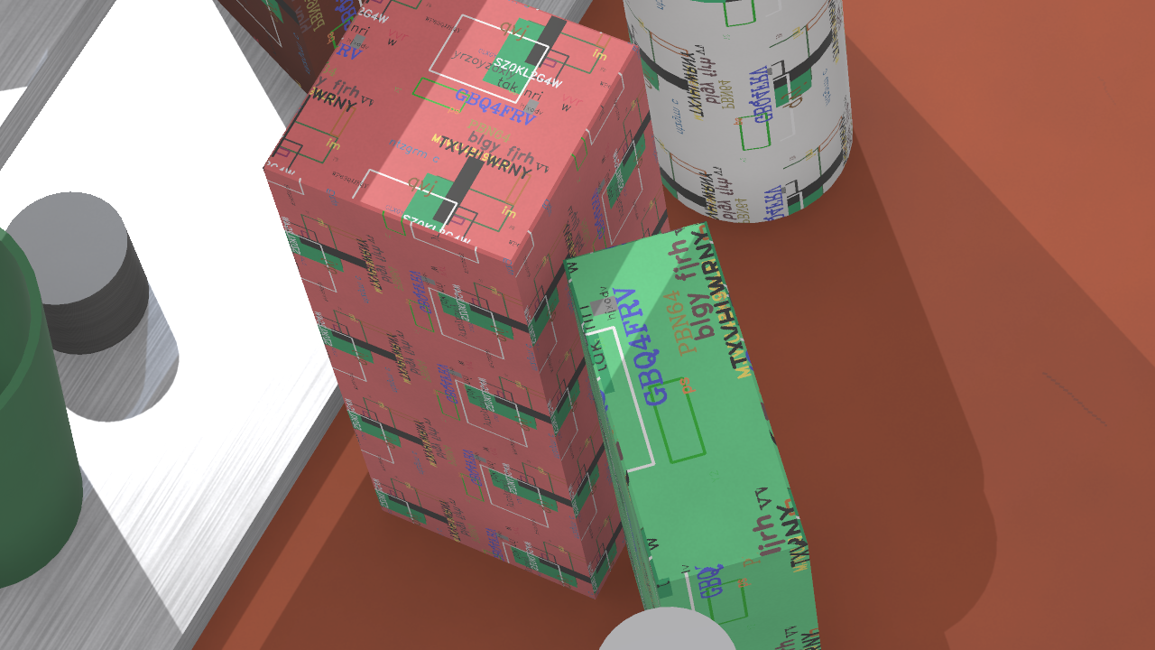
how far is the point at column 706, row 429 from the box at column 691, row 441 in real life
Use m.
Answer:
0.005 m
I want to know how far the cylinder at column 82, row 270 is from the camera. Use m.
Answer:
1.121 m
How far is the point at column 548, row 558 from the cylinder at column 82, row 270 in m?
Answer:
0.167 m
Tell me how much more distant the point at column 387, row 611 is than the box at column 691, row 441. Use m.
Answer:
0.183 m
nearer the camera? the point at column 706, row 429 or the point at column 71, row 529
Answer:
the point at column 706, row 429
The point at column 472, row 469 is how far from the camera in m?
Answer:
1.055 m
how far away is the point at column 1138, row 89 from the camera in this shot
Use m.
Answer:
1.162 m
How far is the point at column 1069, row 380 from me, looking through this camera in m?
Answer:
1.115 m
